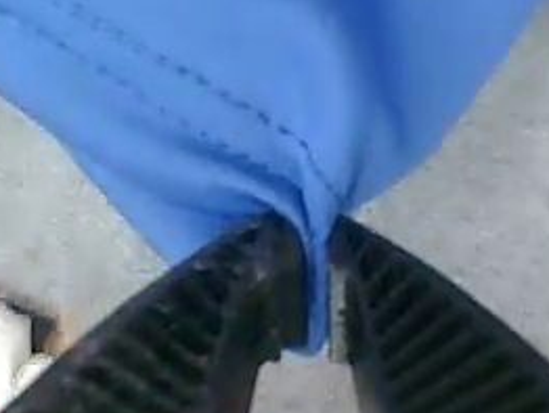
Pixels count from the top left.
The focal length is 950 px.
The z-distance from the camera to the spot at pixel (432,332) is 4.2 in.
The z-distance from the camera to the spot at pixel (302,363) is 10.5 in.
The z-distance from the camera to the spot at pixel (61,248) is 10.0 in.
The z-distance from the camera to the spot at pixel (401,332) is 4.3 in.
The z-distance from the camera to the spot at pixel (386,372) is 4.1 in.
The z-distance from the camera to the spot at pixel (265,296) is 4.8 in.
